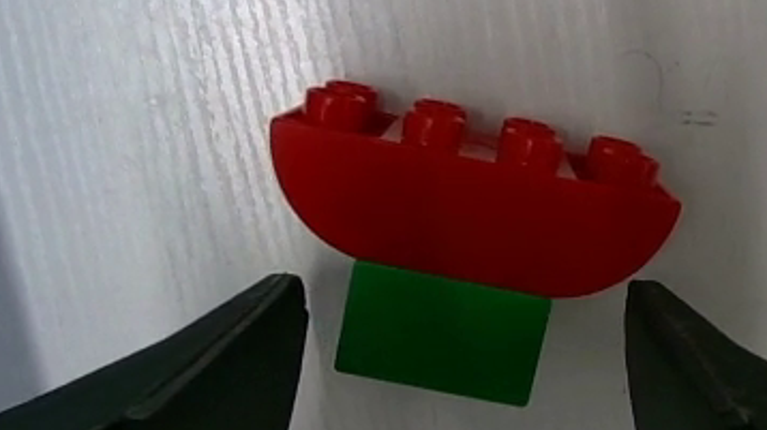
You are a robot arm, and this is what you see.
Q1. Cropping in from just one edge, from which edge, top or bottom, would the green brick @ column 418, row 330 survive longer than the red curved lego @ column 414, row 191?
A1. Top.

Q2. If a banner gradually covered the image from the bottom up, which of the red curved lego @ column 414, row 191 or the green brick @ column 418, row 330 would be hidden first?
A2. The green brick.

